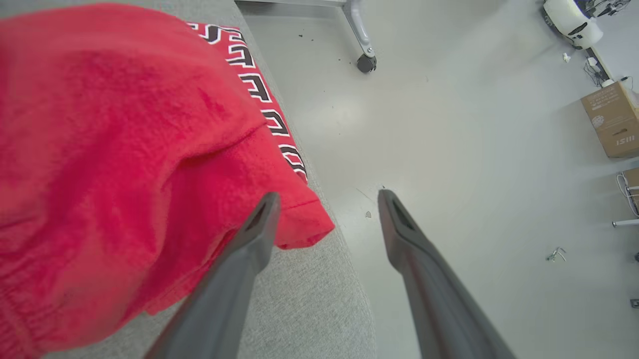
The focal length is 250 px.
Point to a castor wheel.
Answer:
(366, 62)

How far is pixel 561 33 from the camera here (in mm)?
1936

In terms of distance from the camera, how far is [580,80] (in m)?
1.872

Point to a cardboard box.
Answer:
(611, 119)
